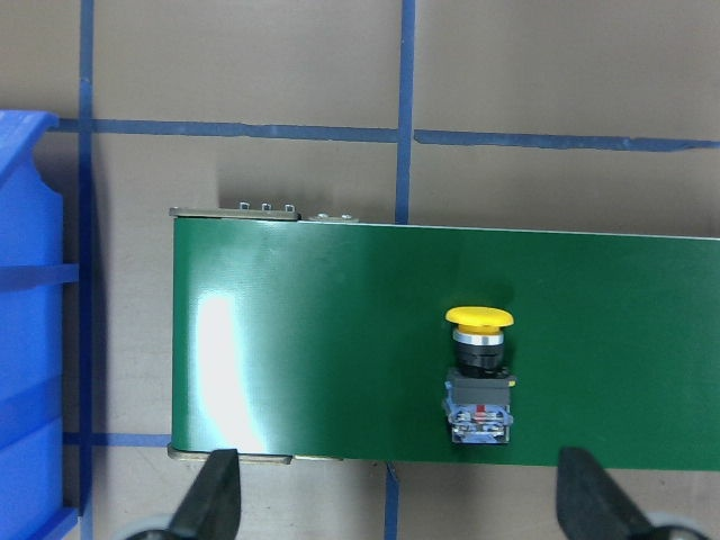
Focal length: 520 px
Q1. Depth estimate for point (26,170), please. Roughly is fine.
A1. Roughly 34 centimeters.

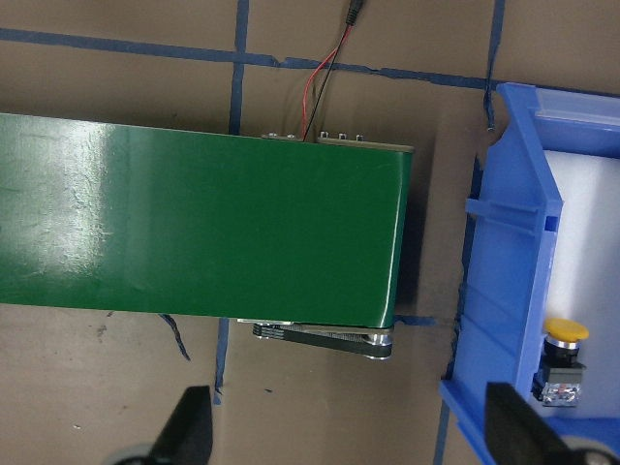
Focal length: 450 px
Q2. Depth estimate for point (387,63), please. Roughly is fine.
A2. Roughly 42 centimeters.

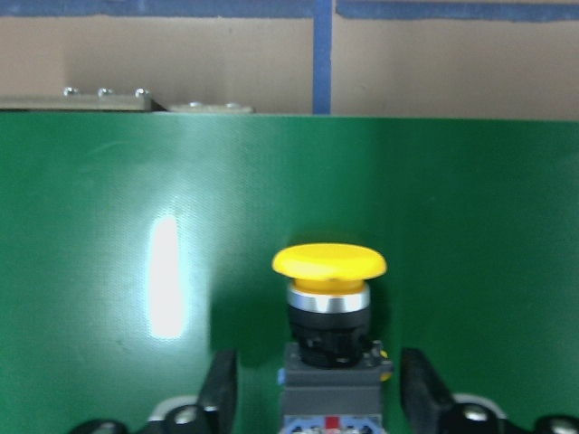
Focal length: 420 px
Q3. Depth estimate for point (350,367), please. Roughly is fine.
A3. Roughly 15 centimeters.

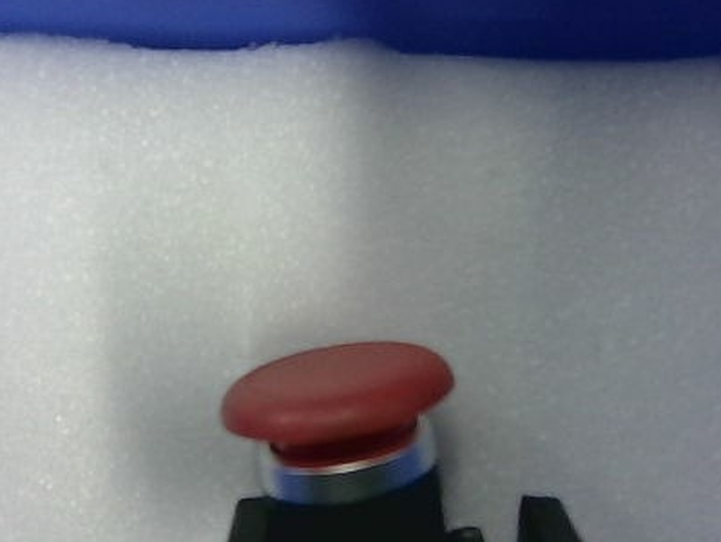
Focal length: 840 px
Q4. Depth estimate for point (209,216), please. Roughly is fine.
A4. Roughly 16 centimeters.

